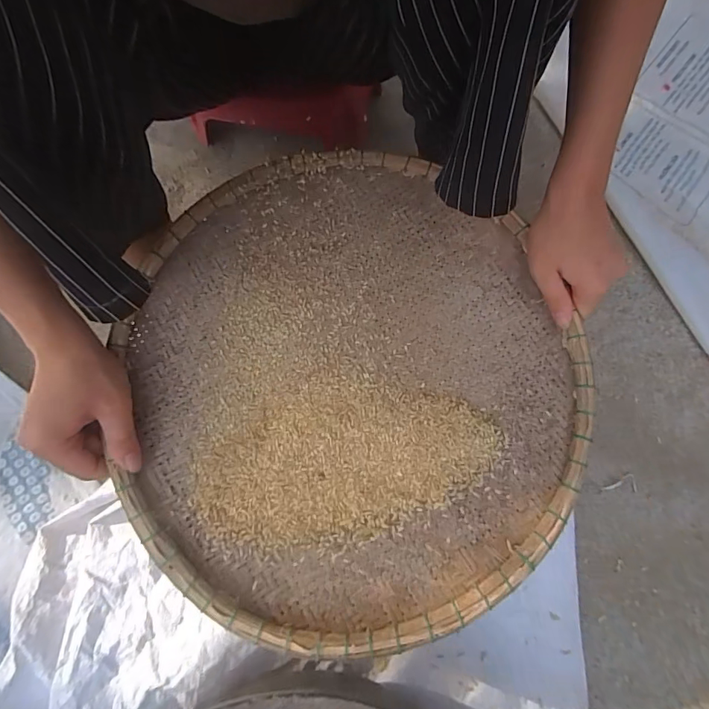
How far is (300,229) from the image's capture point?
384mm

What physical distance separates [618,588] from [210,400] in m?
0.455

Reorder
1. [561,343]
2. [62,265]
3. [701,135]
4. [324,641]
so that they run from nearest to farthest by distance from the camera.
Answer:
[62,265] < [324,641] < [561,343] < [701,135]

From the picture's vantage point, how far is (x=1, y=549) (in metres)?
0.471

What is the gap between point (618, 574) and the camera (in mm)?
450

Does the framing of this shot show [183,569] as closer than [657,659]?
Yes

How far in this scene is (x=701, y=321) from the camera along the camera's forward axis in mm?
503

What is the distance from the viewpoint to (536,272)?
34.0cm

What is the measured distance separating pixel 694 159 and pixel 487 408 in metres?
0.543

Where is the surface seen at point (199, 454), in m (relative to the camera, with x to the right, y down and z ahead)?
(-0.125, 0.079, 0.356)

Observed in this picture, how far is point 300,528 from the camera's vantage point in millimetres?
345

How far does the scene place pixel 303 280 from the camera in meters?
0.379

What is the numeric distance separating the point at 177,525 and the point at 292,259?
236 millimetres

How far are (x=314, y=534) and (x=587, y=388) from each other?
0.248 m

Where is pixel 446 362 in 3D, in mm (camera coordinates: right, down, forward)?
(82, 6, 370)

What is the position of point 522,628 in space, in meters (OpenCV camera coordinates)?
(0.158, 0.254, 0.407)

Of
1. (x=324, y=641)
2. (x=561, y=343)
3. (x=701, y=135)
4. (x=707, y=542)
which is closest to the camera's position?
(x=324, y=641)

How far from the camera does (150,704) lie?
0.403 m

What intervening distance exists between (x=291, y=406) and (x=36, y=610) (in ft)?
1.039

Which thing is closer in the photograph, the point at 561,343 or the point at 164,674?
the point at 561,343

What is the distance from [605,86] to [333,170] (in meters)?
0.221

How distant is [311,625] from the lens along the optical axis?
0.331m
